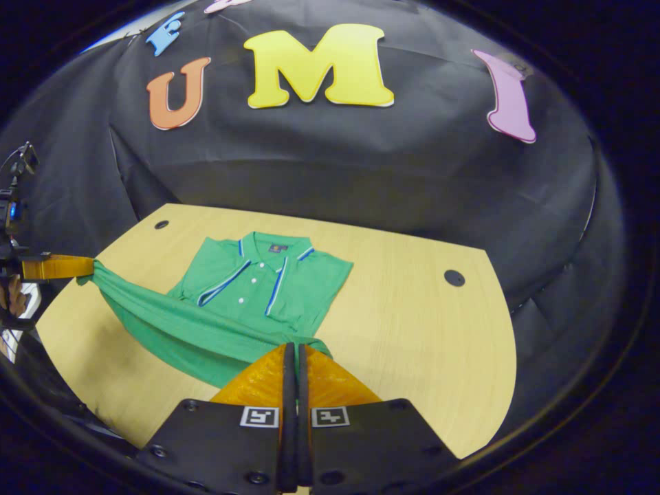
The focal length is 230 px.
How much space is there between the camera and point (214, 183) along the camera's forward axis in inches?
23.81

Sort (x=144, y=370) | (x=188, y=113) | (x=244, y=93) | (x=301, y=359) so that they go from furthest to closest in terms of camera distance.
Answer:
(x=188, y=113)
(x=244, y=93)
(x=144, y=370)
(x=301, y=359)

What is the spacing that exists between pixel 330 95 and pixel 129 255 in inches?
28.56

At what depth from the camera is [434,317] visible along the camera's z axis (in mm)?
363

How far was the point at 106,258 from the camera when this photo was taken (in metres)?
0.414

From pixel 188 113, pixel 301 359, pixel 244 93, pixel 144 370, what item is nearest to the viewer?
pixel 301 359

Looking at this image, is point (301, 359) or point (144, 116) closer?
point (301, 359)

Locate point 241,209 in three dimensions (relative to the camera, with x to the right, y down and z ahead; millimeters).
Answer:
(-282, -143, 659)

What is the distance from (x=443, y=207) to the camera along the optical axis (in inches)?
19.92

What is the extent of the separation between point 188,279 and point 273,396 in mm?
411

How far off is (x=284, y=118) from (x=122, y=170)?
2.524 ft

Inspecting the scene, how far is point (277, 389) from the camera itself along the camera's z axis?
0.081 metres

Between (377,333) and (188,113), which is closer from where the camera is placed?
(377,333)

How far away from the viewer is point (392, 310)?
0.377 metres

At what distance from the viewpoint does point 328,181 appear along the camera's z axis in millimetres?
535

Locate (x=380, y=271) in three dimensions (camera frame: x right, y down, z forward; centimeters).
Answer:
(11.0, 5.7, 46.4)

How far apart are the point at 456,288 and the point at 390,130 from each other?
41.3 cm

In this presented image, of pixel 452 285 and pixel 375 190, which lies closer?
pixel 452 285

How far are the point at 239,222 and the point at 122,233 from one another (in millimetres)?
632

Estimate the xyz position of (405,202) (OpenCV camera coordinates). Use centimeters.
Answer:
(19.6, -12.9, 52.6)

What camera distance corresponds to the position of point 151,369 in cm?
21.2

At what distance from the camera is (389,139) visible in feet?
1.397

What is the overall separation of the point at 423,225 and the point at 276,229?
15.85 inches
